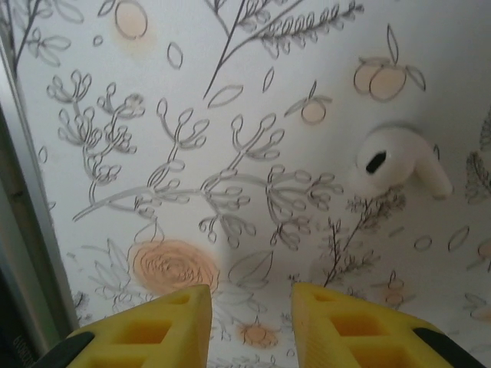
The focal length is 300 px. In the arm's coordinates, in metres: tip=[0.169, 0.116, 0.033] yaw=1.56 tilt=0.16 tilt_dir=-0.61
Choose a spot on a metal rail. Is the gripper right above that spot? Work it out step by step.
Metal rail: pixel (23, 231)
Where the gripper would land: (256, 241)
Error right in the picture ~ -0.108 m
Error up in the picture ~ -0.010 m (as if seen from straight overhead; perspective puts the point's pixel above the landing spot)
Picture right, in the arm's axes = (cos(yaw), sin(yaw)) = (cos(1.56), sin(1.56)) = (0.011, 1.000)
Picture up, in the arm's axes = (-sin(yaw), cos(yaw)) = (-1.000, 0.011)
Move = error right * picture right + error up * picture up = -0.108 * (0.011, 1.000) + (-0.010) * (-1.000, 0.011) = (0.009, -0.108) m
New position = tip + move = (0.169, 0.116) + (0.009, -0.108) = (0.178, 0.008) m
Distance to move = sqrt(0.009**2 + (-0.108)**2) = 0.108 m
Lined up (within 0.02 m)? 0.108 >= 0.02, so no
